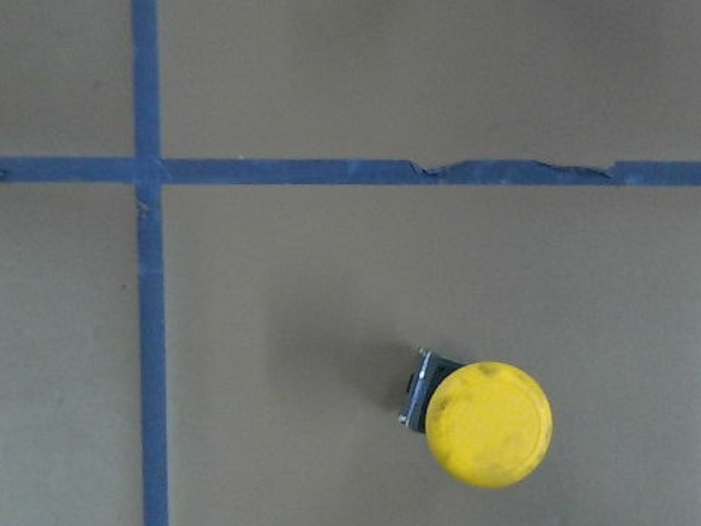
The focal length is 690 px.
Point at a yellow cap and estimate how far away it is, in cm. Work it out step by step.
Location: (489, 423)
Edge pixels: (444, 379), (533, 468)
Span in pixels = √((533 − 444)² + (468 − 379)²) = 126 px
True span ≈ 3.8 cm
Distance = focal length × true span / span in pixels = 690 × 3.8 / 126 = 20.8 cm
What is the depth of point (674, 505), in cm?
29.5
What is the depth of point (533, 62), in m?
0.28
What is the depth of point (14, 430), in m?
0.28
